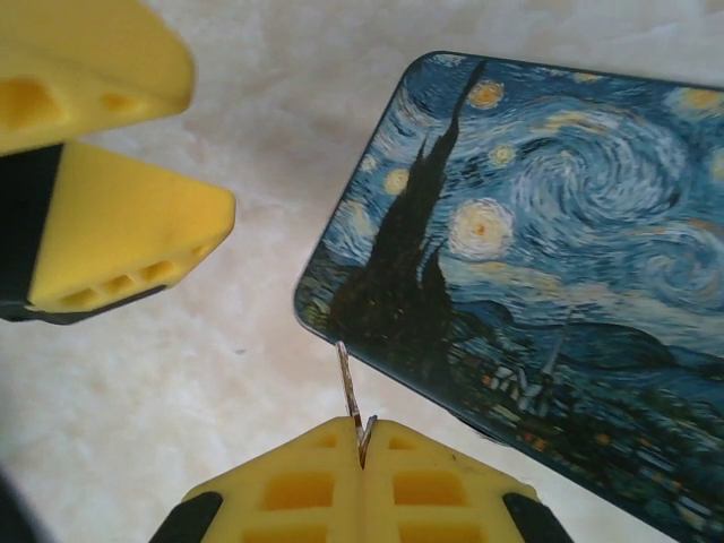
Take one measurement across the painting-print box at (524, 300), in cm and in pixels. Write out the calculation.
Physical span ~ 13.3 cm
Edges: (506, 442), (556, 67)
Span in pixels = sqrt((556 - 506)**2 + (442 - 67)**2) = 378 px
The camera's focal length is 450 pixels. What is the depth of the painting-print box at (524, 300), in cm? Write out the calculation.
Depth = focal length * physical span / span in pixels = 450 * 13.3 / 378 = 15.8 cm
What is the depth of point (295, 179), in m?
0.299
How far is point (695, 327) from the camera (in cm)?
12.4
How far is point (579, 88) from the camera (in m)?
0.155
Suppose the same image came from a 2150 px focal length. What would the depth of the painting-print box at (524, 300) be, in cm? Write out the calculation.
Depth = focal length * physical span / span in pixels = 2150 * 13.3 / 378 = 75.6 cm
